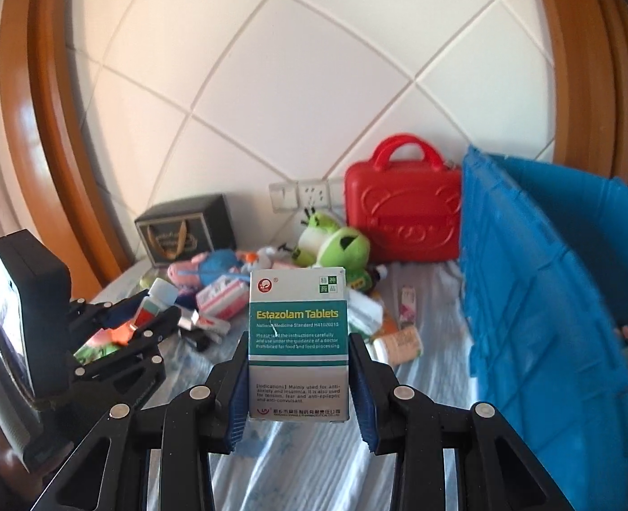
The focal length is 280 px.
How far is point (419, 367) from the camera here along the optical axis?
1.341ft

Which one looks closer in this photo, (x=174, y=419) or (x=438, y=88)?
(x=174, y=419)

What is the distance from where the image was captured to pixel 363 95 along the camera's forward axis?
0.59m

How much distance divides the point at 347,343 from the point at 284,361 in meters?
0.02

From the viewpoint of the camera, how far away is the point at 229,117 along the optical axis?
647 millimetres

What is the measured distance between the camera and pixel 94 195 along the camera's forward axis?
706 millimetres

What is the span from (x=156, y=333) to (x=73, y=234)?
918 millimetres

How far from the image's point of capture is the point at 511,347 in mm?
186

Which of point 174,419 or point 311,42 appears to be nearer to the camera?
point 174,419

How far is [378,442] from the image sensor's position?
0.06 metres

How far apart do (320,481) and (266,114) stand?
76.4 cm

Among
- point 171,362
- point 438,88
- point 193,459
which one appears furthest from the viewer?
point 438,88

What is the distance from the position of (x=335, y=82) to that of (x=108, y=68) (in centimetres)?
71.6

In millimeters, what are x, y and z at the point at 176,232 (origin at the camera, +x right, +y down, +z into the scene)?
(-382, -68, 706)

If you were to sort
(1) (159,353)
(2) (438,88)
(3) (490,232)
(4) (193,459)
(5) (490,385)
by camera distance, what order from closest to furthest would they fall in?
(4) (193,459)
(1) (159,353)
(5) (490,385)
(3) (490,232)
(2) (438,88)

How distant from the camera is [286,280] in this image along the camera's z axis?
0.337 feet

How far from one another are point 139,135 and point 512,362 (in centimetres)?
97.6

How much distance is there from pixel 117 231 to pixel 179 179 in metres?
0.36

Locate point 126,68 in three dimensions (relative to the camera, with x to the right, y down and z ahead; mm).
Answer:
(-555, -578, 547)

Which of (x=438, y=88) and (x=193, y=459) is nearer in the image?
(x=193, y=459)

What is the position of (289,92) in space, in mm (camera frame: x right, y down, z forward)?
(-57, -408, 605)

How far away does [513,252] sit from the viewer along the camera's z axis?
8.25 inches

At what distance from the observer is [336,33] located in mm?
510
